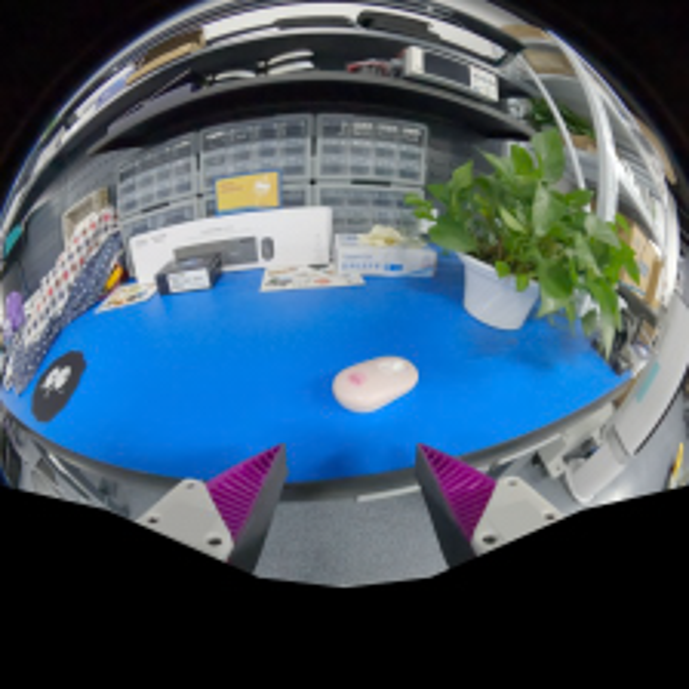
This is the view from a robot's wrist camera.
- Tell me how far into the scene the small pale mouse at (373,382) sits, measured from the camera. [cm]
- From the viewpoint of this photo, the small pale mouse at (373,382) is 26.8 cm away.
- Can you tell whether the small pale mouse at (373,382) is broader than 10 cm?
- No
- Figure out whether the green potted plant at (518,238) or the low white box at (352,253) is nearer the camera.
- Between the low white box at (352,253) and the green potted plant at (518,238), the one closer to the camera is the green potted plant.
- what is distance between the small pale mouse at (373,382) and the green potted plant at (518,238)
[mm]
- The distance separating the small pale mouse at (373,382) and the green potted plant at (518,238) is roughly 279 mm.
